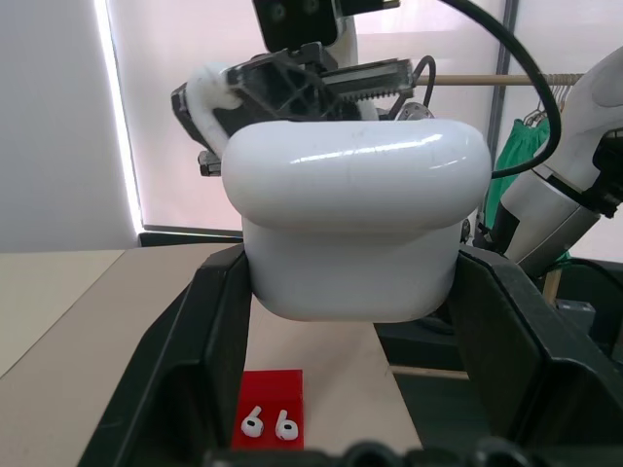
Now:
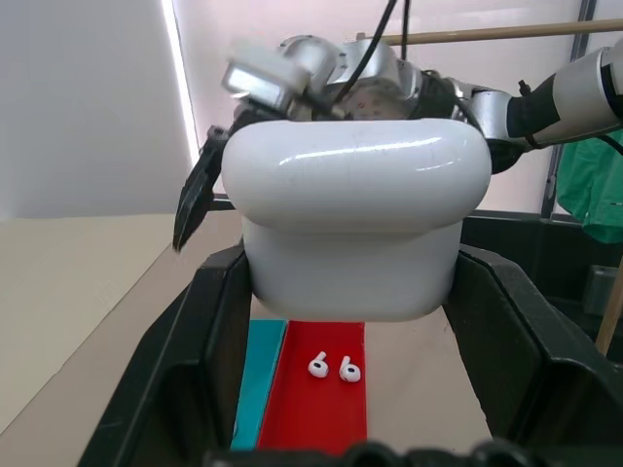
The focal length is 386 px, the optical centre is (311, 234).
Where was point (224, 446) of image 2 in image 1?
on the gripper
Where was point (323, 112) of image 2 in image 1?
hidden
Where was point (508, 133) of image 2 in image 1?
hidden
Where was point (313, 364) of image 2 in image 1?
[247, 422]
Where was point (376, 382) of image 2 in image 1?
[314, 438]
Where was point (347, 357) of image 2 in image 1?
[283, 412]
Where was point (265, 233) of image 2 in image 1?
on the gripper
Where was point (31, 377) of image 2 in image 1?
out of view
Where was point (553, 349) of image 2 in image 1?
on the gripper
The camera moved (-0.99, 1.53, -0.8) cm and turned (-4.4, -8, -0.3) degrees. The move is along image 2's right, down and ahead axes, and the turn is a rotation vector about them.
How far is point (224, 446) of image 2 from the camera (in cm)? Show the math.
In image 1: it moves with the camera, so can't triangulate
Estimated depth: about 7.2 cm
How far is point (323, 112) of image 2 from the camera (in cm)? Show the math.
In image 1: hidden, so can't triangulate
Estimated depth: about 27.9 cm
